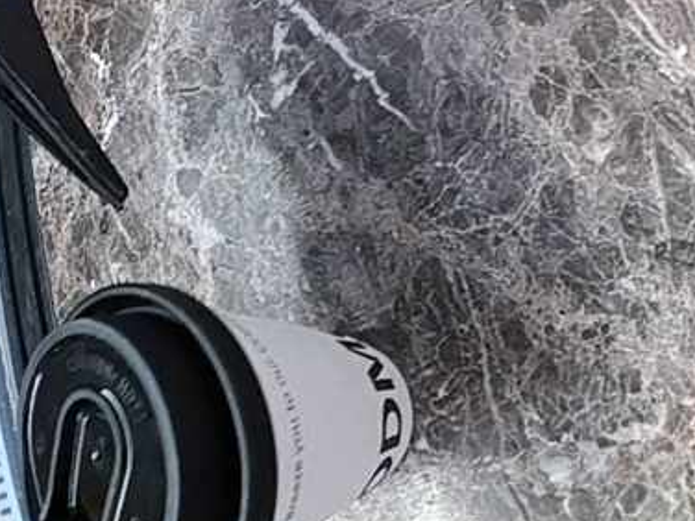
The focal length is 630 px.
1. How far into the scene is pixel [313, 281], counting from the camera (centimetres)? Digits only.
25.8
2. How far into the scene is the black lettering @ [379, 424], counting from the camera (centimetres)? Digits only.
19.7
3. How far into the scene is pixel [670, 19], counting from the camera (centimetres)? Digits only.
19.3
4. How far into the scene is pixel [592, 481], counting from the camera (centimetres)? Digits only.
19.4
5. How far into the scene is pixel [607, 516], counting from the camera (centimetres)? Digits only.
19.0
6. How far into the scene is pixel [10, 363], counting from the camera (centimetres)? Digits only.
36.9
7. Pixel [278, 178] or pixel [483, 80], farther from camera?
pixel [278, 178]
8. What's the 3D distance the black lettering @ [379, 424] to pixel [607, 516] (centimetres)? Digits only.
8.5
